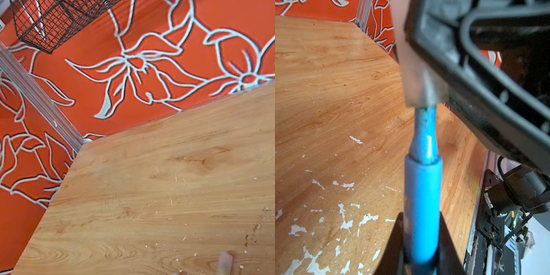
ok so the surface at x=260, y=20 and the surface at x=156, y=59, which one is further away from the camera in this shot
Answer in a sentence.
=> That's the surface at x=156, y=59.
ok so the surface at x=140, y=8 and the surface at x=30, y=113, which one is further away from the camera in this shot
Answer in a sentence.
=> That's the surface at x=30, y=113.
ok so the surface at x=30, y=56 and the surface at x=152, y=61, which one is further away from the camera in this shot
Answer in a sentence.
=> That's the surface at x=30, y=56.
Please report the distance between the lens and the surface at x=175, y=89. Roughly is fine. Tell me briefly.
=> 69 centimeters.
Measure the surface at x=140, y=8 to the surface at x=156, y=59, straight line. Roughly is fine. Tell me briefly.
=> Estimated: 10 centimeters.
